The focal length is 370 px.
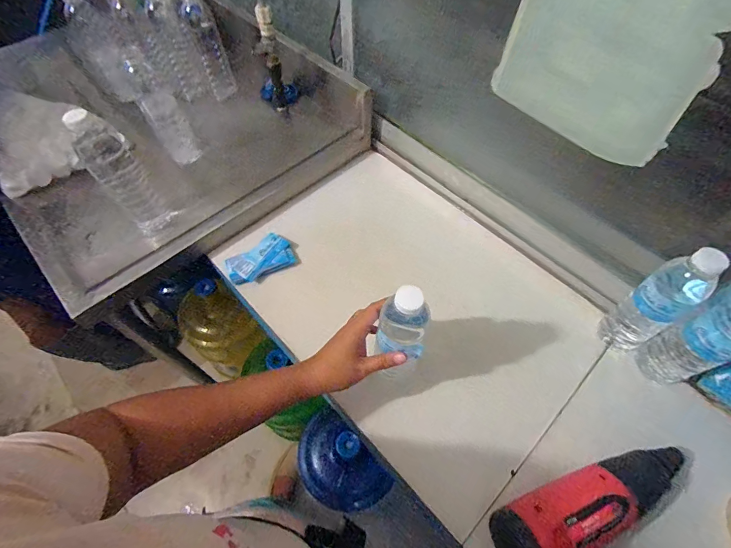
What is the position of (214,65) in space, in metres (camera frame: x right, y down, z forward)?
(-0.323, -0.448, 0.792)

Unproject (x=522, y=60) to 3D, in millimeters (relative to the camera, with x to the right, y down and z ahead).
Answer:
(210, -286, 494)

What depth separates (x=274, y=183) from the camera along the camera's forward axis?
2.308ft

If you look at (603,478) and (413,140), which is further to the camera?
(413,140)

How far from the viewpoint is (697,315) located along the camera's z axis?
47.5 centimetres

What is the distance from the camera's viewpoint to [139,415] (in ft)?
1.187

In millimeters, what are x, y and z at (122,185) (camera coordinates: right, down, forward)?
(-386, -141, 587)

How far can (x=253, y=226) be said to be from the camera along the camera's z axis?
2.262 ft

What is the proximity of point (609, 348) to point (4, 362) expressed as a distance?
1.801 metres

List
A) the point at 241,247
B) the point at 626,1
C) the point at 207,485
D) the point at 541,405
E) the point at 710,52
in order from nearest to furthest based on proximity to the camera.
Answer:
the point at 710,52 → the point at 626,1 → the point at 541,405 → the point at 241,247 → the point at 207,485

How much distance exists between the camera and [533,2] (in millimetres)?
444

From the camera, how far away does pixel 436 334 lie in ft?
2.005

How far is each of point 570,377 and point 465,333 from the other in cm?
16.2

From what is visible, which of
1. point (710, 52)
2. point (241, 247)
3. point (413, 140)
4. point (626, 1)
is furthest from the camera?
point (413, 140)

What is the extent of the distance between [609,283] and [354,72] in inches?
23.32

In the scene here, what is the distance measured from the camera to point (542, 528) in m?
0.390

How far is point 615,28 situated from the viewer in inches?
16.19

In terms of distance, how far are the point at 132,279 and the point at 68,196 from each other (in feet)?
0.895

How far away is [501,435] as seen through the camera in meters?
0.513

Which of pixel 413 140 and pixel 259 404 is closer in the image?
pixel 259 404

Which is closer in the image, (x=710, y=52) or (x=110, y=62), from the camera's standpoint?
(x=710, y=52)

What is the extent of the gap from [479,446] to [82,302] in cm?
61.7

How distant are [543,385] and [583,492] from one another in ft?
0.528
